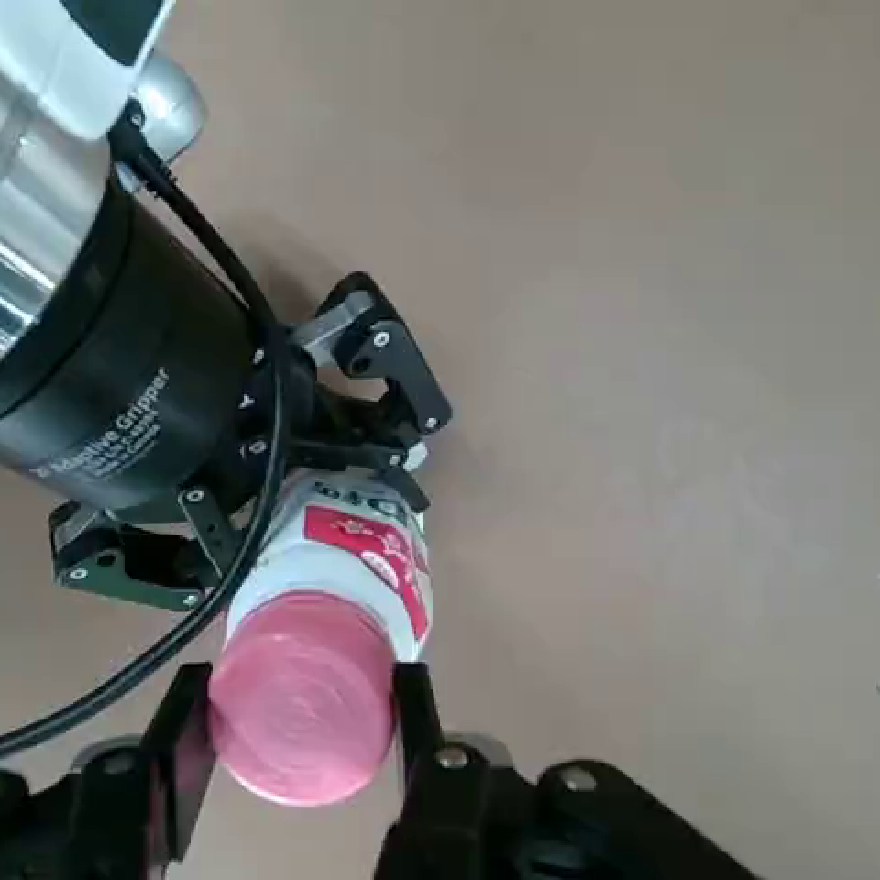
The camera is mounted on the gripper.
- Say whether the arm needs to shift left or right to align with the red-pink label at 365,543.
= right
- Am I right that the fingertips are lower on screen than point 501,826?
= no
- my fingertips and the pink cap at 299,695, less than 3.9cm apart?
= yes
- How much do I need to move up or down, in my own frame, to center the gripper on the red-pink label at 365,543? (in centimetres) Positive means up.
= 2.3
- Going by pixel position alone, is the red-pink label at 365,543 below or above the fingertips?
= above
